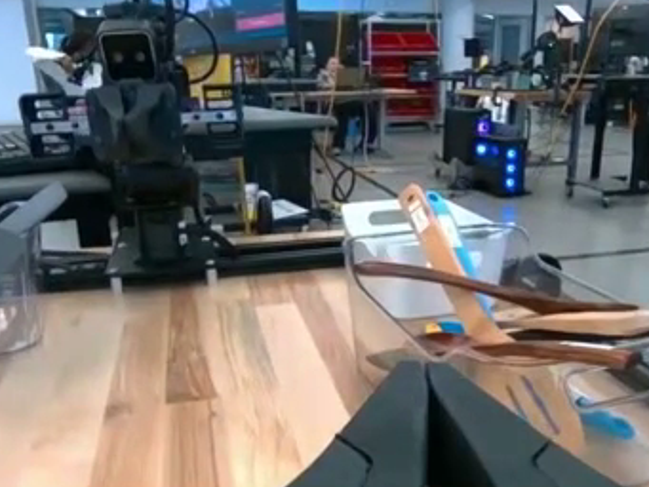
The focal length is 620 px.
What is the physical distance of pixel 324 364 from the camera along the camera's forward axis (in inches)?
21.01

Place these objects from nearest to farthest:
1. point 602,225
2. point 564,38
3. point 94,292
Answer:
point 94,292 < point 602,225 < point 564,38

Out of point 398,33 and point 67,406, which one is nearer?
point 67,406

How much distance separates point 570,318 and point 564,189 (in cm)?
521.5

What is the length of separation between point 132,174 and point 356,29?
5129 mm

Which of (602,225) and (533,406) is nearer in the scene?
(533,406)

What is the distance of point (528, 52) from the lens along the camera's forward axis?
505.0 centimetres

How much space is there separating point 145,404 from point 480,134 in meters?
5.134

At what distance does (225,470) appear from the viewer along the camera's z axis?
392 mm

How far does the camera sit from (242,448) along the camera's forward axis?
41.7cm

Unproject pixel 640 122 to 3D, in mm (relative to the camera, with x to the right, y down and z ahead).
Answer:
(2491, -952, 4776)

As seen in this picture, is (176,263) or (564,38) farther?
(564,38)

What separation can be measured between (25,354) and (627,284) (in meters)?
3.193

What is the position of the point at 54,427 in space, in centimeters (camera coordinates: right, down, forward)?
(-19.4, 13.2, 44.9)

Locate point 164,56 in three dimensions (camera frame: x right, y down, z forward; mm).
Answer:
(-145, -171, 590)

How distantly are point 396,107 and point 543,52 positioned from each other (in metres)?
1.427

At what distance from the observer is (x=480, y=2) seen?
18.008 ft

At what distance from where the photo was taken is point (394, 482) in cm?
6.2

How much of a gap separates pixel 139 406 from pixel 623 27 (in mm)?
5044

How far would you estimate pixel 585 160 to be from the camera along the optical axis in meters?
5.600

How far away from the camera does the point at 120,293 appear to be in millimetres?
716

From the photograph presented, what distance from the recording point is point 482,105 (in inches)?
211.45

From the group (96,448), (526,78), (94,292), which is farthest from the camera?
(526,78)
